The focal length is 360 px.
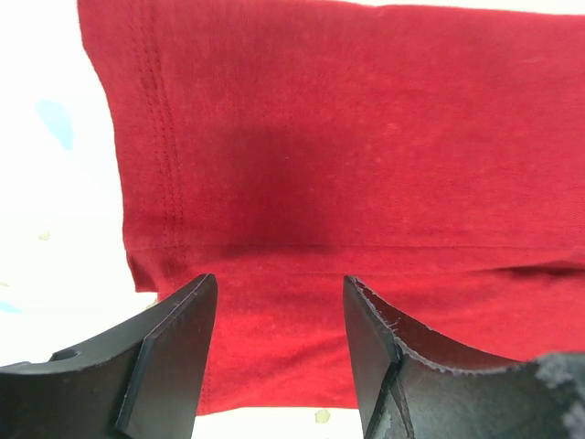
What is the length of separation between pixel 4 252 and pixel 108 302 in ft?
0.178

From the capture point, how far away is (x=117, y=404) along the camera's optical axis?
65 mm

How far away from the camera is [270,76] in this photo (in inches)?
5.11

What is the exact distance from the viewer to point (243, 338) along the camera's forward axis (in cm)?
20.5

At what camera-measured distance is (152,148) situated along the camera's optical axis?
0.478ft

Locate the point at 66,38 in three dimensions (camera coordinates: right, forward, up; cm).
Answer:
(-8.3, 12.5, 6.5)

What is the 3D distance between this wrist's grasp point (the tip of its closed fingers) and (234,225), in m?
0.036

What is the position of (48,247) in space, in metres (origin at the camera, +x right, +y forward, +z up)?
(-0.123, 0.174, -0.012)

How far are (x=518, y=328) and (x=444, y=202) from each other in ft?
0.347

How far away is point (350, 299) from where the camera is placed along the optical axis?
0.419 ft

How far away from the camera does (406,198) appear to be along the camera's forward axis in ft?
0.529

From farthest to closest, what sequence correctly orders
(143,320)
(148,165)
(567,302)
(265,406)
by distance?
(265,406) → (567,302) → (148,165) → (143,320)

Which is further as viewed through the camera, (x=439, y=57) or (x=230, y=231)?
(x=230, y=231)

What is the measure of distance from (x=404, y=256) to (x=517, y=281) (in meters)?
0.066

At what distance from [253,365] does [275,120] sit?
15.2 cm

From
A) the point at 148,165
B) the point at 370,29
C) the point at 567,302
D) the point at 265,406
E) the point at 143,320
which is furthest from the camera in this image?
the point at 265,406

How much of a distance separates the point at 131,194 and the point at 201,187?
0.031 m

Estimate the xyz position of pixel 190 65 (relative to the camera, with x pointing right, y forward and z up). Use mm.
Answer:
(-39, 129, 57)

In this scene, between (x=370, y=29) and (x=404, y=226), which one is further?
(x=404, y=226)

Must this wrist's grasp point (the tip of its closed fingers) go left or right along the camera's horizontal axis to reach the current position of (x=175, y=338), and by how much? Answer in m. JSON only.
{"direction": "left", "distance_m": 0.025}

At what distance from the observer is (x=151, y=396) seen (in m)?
0.080

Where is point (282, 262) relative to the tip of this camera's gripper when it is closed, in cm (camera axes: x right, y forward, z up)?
(0.0, 3.0, 0.5)

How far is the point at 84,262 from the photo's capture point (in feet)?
0.589

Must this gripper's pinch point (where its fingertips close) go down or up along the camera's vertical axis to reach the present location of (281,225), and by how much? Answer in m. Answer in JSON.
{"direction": "up", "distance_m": 0.023}

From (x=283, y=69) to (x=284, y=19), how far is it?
0.016 meters

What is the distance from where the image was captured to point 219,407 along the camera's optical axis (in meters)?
0.234

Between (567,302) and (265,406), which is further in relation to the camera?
(265,406)
